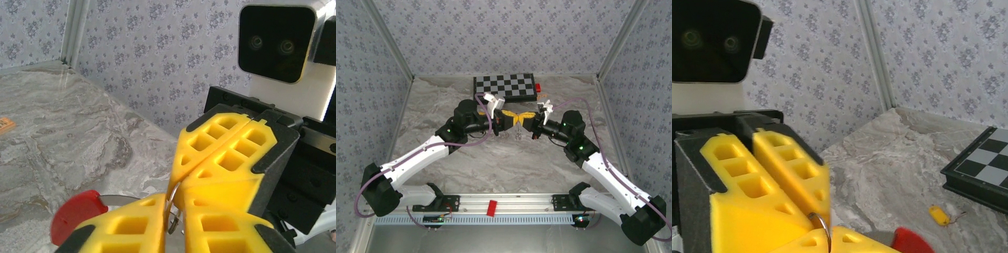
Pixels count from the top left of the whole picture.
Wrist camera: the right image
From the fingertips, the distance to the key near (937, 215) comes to 424 millimetres.
